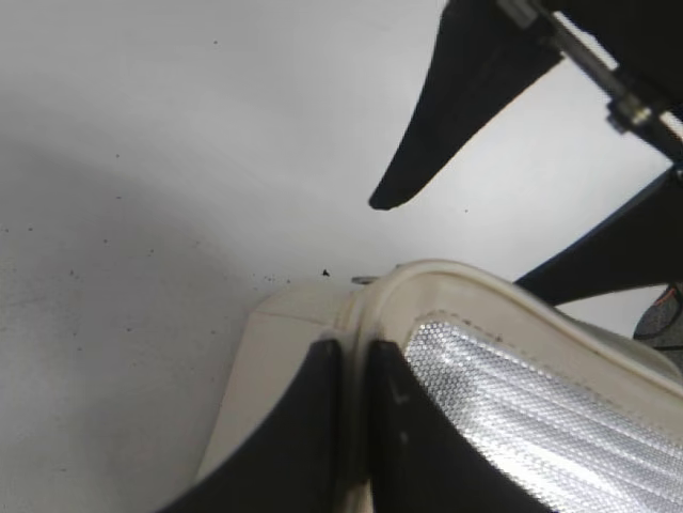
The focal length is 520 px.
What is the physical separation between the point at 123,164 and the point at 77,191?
0.078ft

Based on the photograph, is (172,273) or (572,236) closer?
(172,273)

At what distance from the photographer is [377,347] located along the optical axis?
110 millimetres

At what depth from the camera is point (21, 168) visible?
0.776 feet

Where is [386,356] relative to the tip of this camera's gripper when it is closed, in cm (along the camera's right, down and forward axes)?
(0.7, -0.8, -1.4)

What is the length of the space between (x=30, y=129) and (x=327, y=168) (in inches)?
5.48

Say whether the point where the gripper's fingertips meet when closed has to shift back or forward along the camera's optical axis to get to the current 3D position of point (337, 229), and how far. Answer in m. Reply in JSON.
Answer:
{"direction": "forward", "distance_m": 0.157}

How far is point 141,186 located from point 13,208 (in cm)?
5.4

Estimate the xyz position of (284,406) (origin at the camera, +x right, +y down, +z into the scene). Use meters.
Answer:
(-0.010, 0.028, 0.088)

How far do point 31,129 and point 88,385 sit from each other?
11.7cm

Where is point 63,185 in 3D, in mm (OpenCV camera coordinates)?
(-126, -24, 241)

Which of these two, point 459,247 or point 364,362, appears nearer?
point 364,362

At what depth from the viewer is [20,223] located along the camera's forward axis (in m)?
0.234

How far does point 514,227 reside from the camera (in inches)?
12.21

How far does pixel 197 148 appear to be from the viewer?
26.1 cm

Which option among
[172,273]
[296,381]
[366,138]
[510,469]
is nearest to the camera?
[296,381]

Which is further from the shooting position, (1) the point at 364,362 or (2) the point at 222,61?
(2) the point at 222,61

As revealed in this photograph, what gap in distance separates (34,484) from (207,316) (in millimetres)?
97

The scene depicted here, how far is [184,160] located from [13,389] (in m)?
0.124

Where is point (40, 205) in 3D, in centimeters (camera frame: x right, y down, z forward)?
(-13.5, -1.5, 23.7)

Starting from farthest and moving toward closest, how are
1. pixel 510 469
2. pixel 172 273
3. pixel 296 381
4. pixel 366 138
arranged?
pixel 366 138
pixel 172 273
pixel 510 469
pixel 296 381

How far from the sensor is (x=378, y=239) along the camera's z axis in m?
0.284

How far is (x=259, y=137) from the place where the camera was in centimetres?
27.1

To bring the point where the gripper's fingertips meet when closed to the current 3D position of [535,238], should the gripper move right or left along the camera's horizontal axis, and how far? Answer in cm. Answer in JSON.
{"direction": "right", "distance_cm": 11.3}

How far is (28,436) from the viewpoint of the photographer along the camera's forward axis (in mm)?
224

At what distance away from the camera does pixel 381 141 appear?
291mm

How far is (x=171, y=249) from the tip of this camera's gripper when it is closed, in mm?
157
